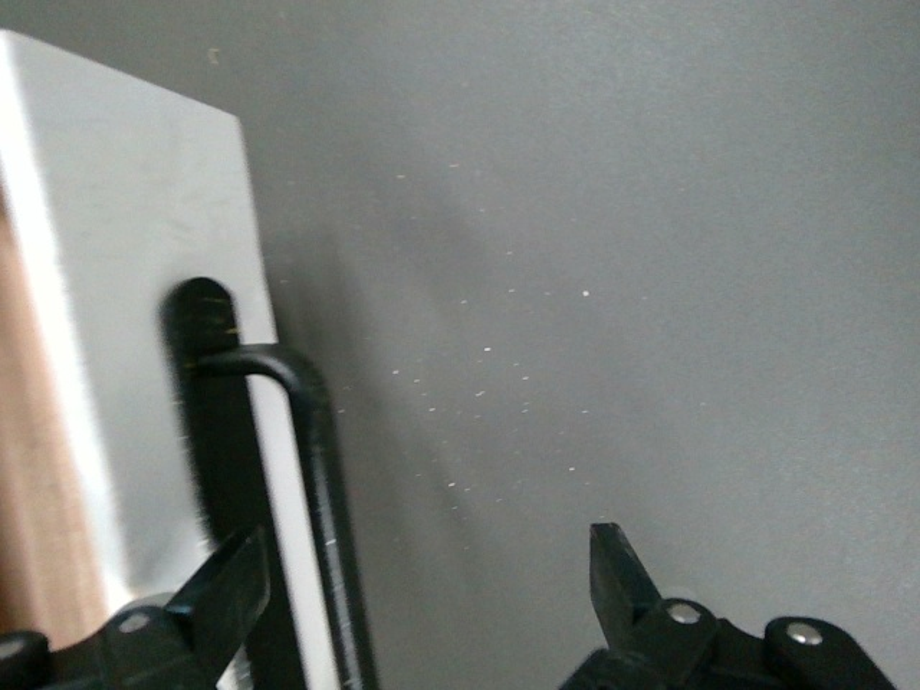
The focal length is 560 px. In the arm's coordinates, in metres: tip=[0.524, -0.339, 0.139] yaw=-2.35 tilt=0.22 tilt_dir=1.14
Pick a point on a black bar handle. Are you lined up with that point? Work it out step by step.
Black bar handle: at (322, 475)
Where the gripper would land: (501, 419)
Error right in the picture ≈ -0.031 m
Error up in the picture ≈ 0.026 m (as if seen from straight overhead; perspective puts the point's pixel below the landing spot)
Picture right, in the arm's axes = (cos(yaw), sin(yaw)) = (cos(-2.35), sin(-2.35)) = (-0.703, -0.711)
Picture up, in the arm's axes = (-sin(yaw), cos(yaw)) = (0.711, -0.703)
Move = error right × picture right + error up × picture up = -0.031 × (-0.703, -0.711) + 0.026 × (0.711, -0.703) = (0.040, 0.004) m
Target = tip + move = (0.524, -0.339) + (0.040, 0.004) = (0.564, -0.335) m
Length of the move = √(0.040² + 0.004²) = 0.040 m
Lined up (within 0.02 m)? 0.040 ≥ 0.02, so no
